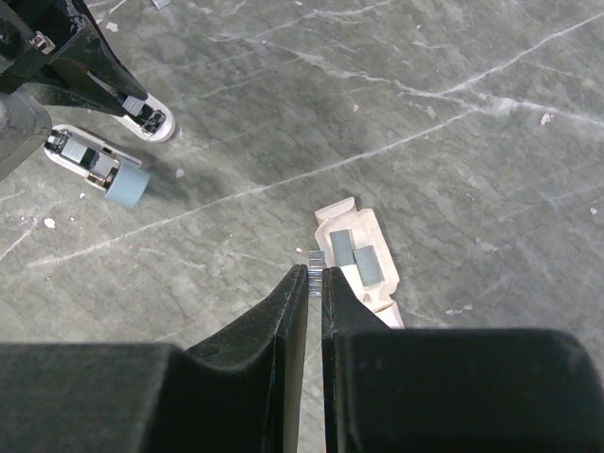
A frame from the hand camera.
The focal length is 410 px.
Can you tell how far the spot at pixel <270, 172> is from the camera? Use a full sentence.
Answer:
Relative to the camera, the spot at pixel <270, 172> sits at a depth of 29.2 centimetres.
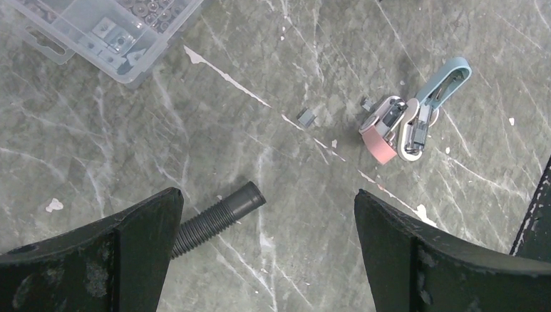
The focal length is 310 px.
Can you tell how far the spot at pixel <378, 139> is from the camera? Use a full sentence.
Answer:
Relative to the camera, the spot at pixel <378, 139> sits at a depth of 26.5 centimetres.
